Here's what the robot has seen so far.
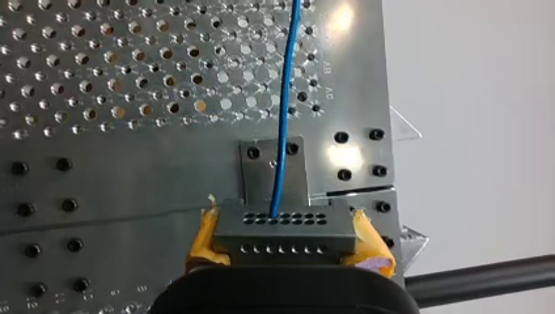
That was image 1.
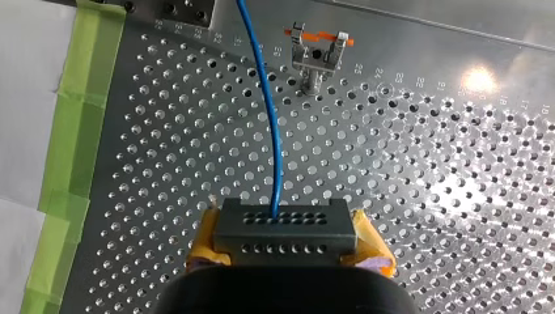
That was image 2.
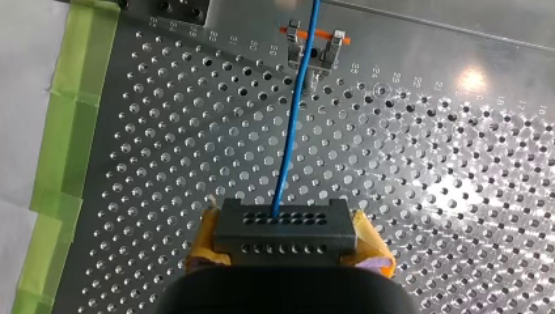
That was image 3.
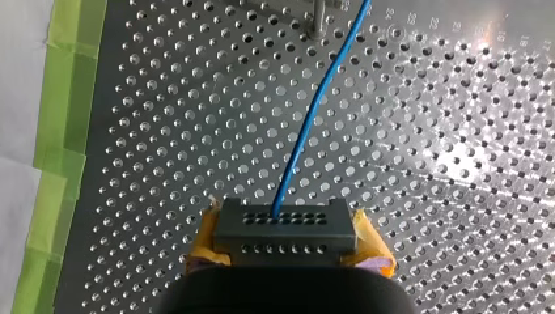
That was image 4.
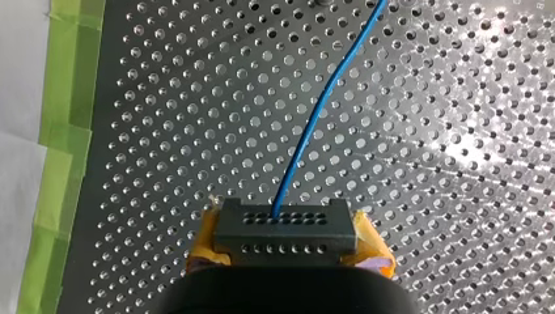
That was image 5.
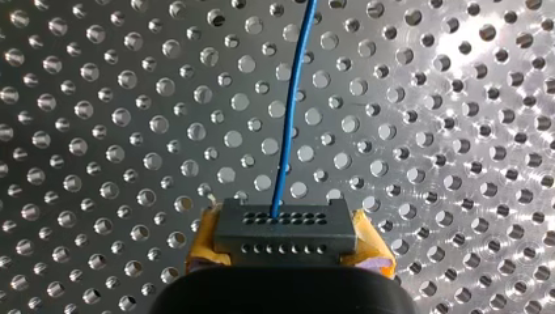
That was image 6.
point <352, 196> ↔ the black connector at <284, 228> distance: 0.104 m
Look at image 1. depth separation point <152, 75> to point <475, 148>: 0.092 m
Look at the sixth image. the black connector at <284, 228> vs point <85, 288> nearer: The black connector at <284, 228>
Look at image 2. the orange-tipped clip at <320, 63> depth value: 0.261 m
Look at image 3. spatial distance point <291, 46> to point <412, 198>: 0.213 m
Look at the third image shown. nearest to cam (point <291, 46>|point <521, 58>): Point <291, 46>
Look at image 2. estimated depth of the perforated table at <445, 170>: 0.381 m
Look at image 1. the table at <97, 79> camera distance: 0.292 m
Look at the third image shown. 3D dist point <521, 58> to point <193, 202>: 0.341 m
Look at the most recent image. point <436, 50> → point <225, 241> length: 0.159 m
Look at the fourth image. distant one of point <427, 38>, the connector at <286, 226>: Point <427, 38>
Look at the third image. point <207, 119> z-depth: 0.385 m
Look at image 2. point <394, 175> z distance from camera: 0.384 m
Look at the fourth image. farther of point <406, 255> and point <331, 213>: Point <406, 255>
